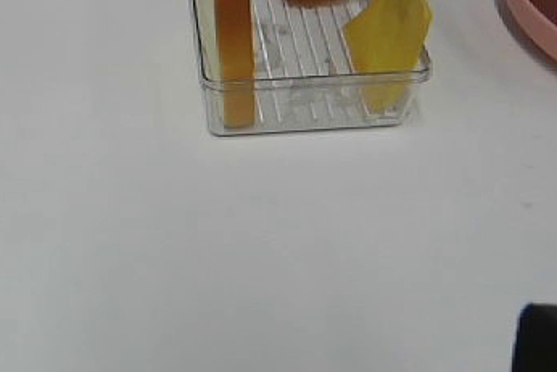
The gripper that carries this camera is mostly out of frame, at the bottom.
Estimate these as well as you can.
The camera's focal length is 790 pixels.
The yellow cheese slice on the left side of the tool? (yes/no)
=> no
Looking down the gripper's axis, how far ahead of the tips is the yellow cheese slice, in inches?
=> 15.4 inches ahead.
